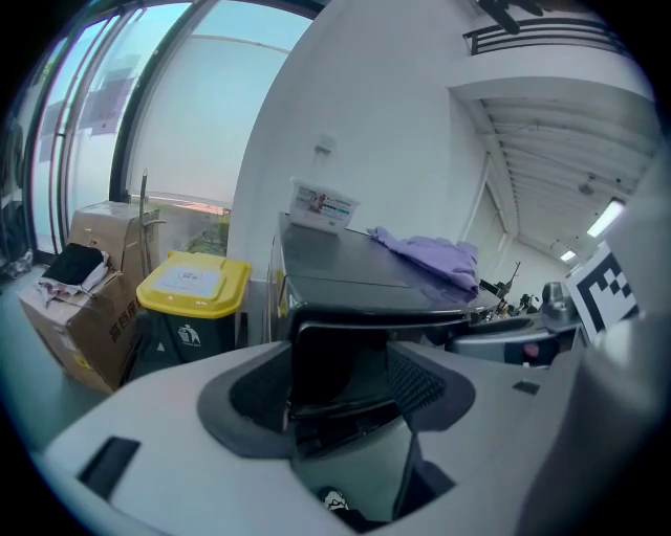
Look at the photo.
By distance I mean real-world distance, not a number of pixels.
The distance of point (424, 174) from point (308, 251) is about 52.7in.
Measured point to point, point (368, 350) and point (389, 240) are 16.6in apart.
Point (308, 251) and point (280, 193) differ in depth, and the closer of them is point (308, 251).
